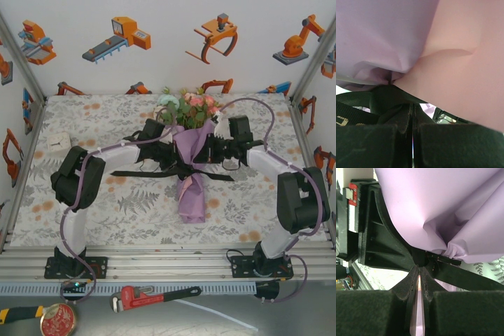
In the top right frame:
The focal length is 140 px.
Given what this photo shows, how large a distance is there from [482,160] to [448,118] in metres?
0.50

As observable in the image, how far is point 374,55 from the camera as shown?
111 mm

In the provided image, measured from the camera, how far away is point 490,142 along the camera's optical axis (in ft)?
0.10

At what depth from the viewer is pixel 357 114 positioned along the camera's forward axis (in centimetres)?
11.5

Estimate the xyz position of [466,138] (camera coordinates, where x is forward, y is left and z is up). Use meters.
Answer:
(0.032, -0.011, -0.013)

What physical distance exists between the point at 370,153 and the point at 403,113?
7.0cm

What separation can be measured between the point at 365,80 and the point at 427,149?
11.1cm

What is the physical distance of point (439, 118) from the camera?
50.1cm

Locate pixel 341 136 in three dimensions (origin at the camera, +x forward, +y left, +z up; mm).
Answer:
(31, 18, -12)

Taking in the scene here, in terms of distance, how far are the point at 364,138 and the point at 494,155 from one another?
2.9 centimetres

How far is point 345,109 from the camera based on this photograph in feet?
0.37

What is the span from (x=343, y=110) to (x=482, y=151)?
0.11m

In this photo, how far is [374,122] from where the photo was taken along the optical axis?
11.6 centimetres

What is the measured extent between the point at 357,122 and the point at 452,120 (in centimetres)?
43.8

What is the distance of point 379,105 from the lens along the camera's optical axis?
0.14m

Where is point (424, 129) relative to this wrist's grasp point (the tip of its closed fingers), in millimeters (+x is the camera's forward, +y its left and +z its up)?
(-112, -9, 7)

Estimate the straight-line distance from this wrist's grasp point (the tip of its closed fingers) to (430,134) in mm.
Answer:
116

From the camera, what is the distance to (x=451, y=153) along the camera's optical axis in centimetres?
3.0

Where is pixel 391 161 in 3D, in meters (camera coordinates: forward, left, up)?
(0.031, 0.007, -0.018)

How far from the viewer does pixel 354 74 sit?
12.2 centimetres
